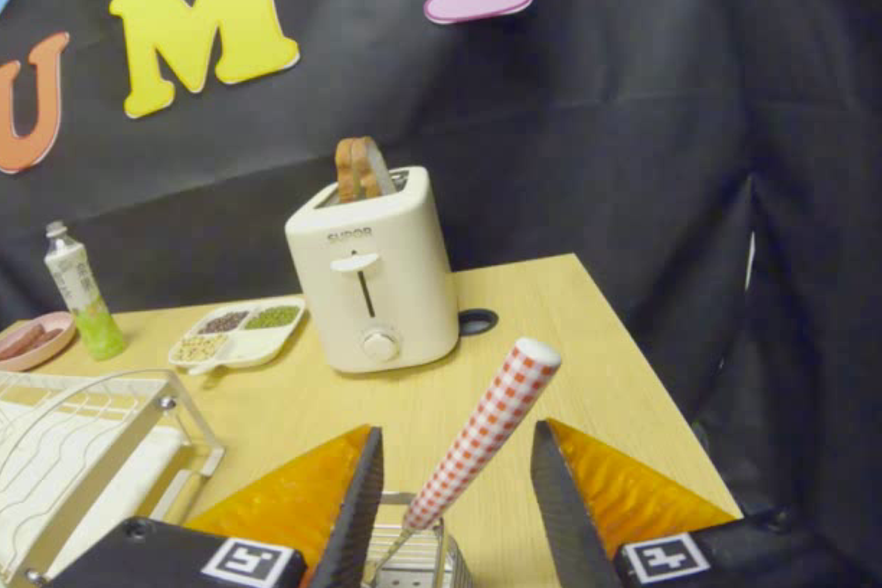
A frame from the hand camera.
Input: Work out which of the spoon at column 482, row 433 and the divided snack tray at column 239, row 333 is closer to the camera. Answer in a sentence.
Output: When the spoon at column 482, row 433 and the divided snack tray at column 239, row 333 are compared by distance to the camera, the closer is the spoon.
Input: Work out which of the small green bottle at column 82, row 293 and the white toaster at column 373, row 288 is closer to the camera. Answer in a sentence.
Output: When the small green bottle at column 82, row 293 and the white toaster at column 373, row 288 are compared by distance to the camera, the closer is the white toaster.
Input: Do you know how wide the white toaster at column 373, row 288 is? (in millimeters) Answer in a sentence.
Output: The width of the white toaster at column 373, row 288 is 133 millimeters.
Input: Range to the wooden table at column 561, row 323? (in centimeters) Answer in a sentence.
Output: The distance from the camera to the wooden table at column 561, row 323 is 47.4 centimeters.
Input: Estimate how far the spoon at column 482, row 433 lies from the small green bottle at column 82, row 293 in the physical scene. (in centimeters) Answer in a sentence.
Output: The distance of the small green bottle at column 82, row 293 from the spoon at column 482, row 433 is about 62.4 centimeters.
